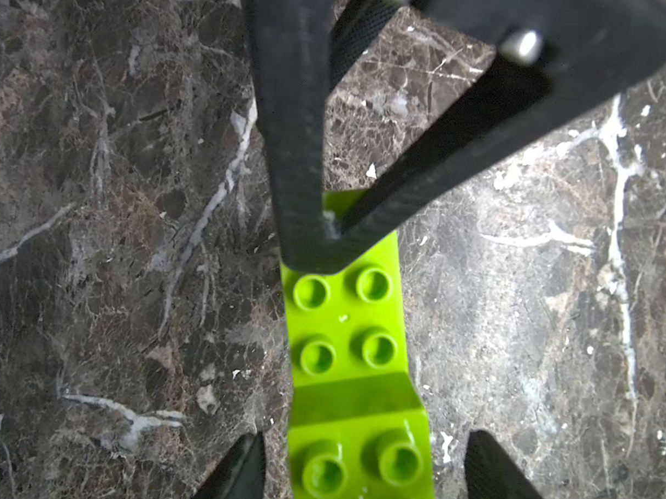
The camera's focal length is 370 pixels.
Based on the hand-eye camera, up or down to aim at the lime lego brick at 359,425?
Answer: Up
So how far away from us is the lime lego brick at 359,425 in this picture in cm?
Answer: Approximately 8.4 cm
